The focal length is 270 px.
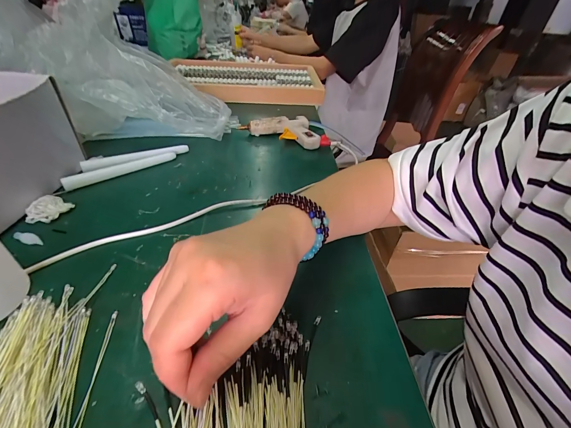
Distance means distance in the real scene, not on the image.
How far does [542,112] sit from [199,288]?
0.257 metres

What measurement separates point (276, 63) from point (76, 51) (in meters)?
0.590

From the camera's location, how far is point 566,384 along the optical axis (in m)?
0.177

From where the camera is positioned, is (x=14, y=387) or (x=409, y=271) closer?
(x=14, y=387)

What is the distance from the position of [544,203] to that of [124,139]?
0.571 m

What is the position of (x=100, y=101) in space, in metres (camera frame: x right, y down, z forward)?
(-0.256, -0.157, 0.378)

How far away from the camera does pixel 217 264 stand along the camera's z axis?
0.131 m

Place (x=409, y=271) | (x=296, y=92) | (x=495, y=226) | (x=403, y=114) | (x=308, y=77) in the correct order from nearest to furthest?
(x=495, y=226) < (x=296, y=92) < (x=308, y=77) < (x=409, y=271) < (x=403, y=114)

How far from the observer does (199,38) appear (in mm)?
971

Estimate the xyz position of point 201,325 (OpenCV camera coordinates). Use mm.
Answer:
(-39, 52, 127)

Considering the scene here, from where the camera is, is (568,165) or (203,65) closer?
(568,165)

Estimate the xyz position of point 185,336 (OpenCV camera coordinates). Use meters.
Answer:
(-0.046, 0.056, 0.124)

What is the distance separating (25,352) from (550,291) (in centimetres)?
36.3

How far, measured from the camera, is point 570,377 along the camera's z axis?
0.175 m

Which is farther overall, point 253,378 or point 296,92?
point 296,92

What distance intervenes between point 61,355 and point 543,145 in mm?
374

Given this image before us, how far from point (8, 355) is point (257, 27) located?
7.149 ft

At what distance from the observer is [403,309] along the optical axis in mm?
431

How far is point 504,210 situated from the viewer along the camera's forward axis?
21.9cm

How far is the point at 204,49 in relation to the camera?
1.023 meters

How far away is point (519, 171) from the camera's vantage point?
203 mm

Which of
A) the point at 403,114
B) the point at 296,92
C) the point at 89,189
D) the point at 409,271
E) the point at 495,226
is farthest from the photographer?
the point at 403,114

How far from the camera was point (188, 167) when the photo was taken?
42.2cm
